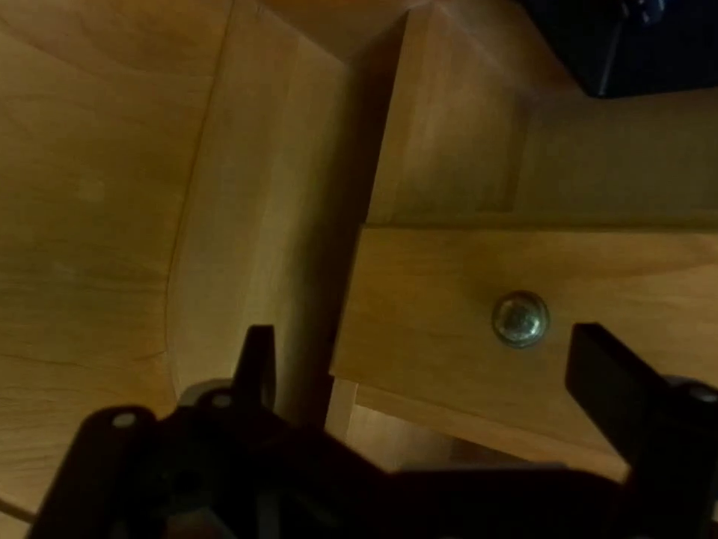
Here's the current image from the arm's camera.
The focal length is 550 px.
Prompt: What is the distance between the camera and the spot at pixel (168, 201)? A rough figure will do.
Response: 0.32 m

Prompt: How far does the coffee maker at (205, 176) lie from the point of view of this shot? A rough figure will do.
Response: No coffee maker in this image

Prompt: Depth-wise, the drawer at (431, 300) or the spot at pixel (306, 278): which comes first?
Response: The drawer at (431, 300)

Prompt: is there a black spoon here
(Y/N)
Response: N

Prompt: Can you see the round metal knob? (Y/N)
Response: Y

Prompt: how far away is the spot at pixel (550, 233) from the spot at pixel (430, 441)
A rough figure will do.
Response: 0.17 m

